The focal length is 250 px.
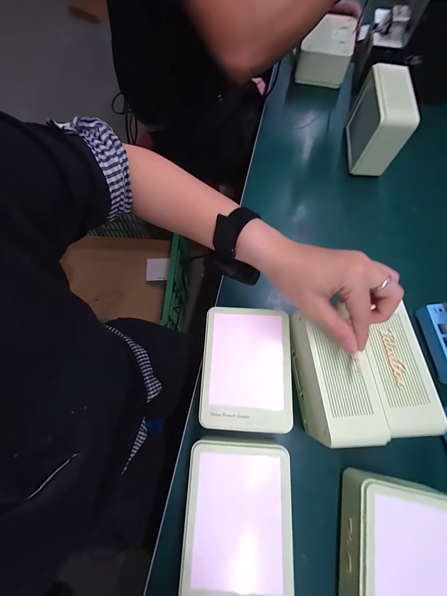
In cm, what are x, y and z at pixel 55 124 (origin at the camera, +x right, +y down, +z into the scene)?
(-13.9, -14.4, 20.6)

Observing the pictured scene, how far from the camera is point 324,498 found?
0.300m

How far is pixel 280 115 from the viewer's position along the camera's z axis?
510 mm

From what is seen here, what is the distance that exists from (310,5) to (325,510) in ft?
2.227

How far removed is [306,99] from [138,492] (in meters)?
0.887

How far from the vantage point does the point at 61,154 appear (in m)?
0.201

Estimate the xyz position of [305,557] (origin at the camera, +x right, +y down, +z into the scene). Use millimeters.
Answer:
(87, 276, 269)

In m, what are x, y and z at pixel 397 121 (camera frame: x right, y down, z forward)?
(0.255, -0.258, 0.368)

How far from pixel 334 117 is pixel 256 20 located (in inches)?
10.77

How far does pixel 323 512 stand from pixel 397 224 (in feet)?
1.521

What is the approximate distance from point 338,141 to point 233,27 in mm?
284

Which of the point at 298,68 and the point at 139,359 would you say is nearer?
the point at 139,359

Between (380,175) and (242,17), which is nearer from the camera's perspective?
(242,17)

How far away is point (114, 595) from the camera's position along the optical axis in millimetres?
393

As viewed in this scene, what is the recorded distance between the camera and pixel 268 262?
0.240 meters

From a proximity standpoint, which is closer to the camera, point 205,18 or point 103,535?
point 205,18

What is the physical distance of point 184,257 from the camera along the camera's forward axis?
1.059 m

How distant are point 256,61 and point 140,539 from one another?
83.1cm

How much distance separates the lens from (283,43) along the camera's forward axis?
1.291 feet

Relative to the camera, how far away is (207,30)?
35.4 cm

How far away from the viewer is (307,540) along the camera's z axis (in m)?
0.276

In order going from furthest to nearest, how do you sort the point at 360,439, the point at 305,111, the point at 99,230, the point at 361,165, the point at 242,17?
the point at 99,230 → the point at 305,111 → the point at 361,165 → the point at 242,17 → the point at 360,439

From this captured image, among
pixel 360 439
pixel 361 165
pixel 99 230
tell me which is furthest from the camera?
pixel 99 230
